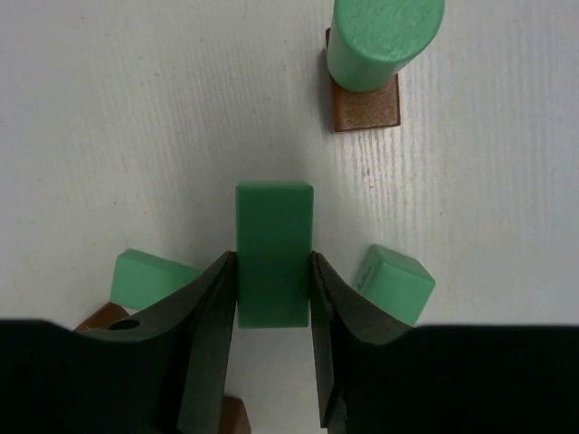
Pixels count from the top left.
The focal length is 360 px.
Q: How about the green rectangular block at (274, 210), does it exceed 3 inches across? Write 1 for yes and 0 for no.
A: 0
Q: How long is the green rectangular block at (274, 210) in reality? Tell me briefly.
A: Maybe 2.3 inches.
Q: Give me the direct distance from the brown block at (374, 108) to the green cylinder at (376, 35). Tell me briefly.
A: 2.5 inches
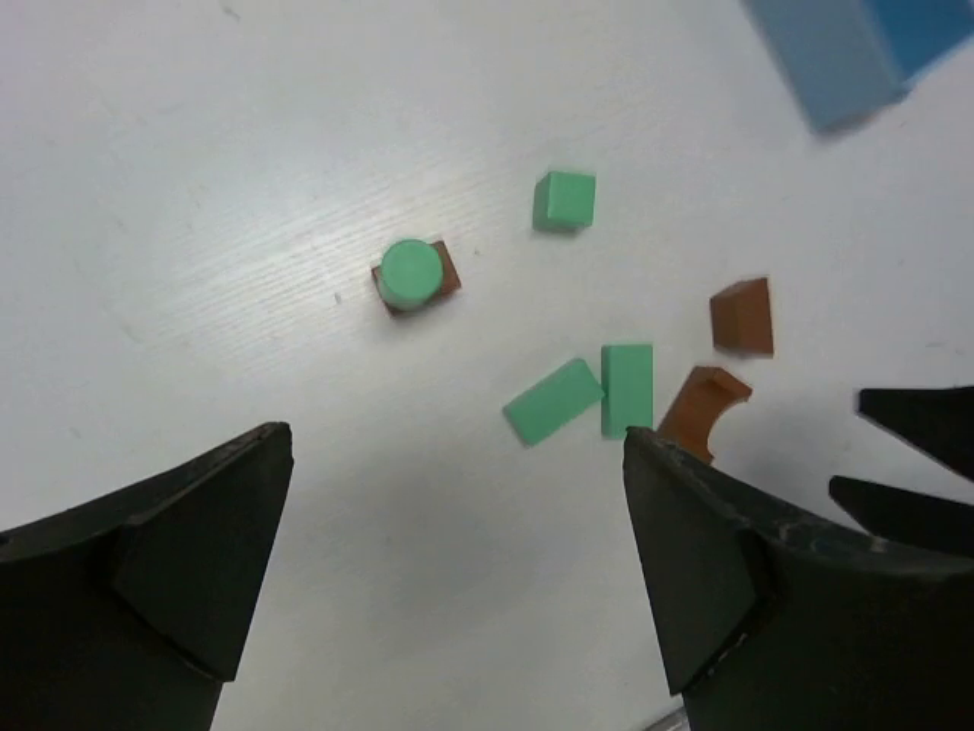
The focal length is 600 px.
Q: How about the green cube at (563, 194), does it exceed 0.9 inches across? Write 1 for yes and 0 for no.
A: 1
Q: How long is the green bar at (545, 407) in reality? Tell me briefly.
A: Maybe 2.3 inches.
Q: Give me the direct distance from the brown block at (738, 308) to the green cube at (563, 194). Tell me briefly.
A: 5.2 inches
